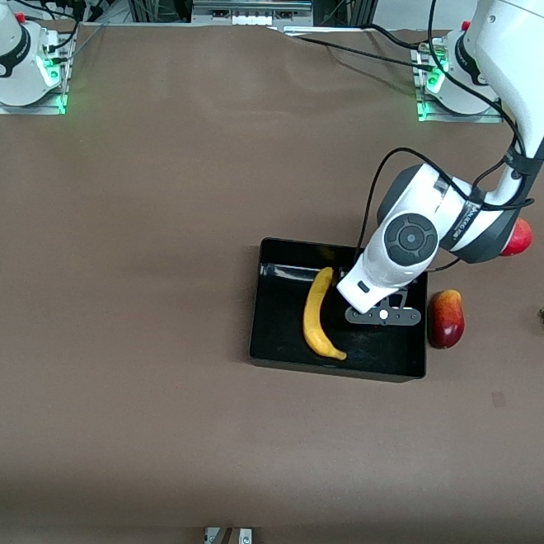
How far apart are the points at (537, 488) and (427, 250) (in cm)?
59.3
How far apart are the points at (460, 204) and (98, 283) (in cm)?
72.0
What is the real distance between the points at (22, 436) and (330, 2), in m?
2.205
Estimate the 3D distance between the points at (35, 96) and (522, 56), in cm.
104.8
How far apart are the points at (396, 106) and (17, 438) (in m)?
1.092
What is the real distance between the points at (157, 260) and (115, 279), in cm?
9.7
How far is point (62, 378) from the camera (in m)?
1.060
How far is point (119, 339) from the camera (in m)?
1.083
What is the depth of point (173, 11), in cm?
234.4
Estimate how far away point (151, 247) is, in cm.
114.8
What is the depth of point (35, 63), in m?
1.202
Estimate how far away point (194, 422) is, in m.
1.031
